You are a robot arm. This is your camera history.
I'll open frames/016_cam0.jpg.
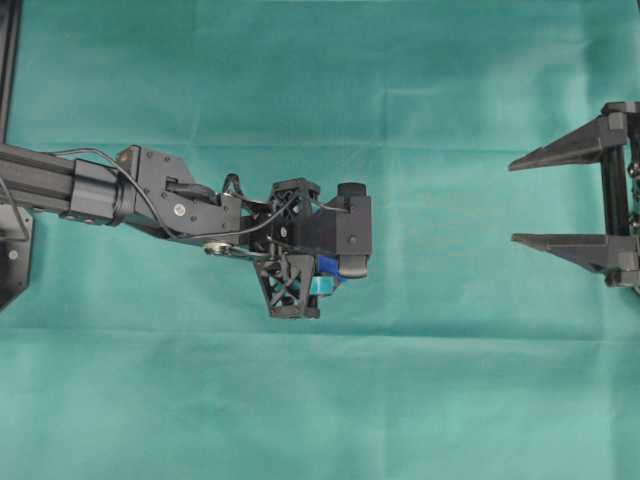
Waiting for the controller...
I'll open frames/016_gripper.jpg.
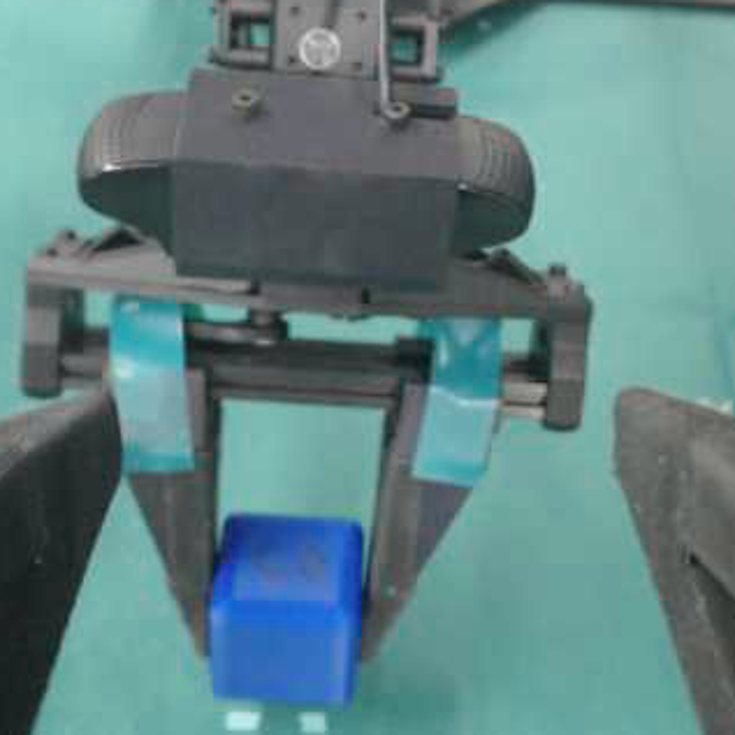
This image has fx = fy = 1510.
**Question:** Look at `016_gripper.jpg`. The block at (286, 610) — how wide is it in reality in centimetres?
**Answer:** Approx. 3.6 cm

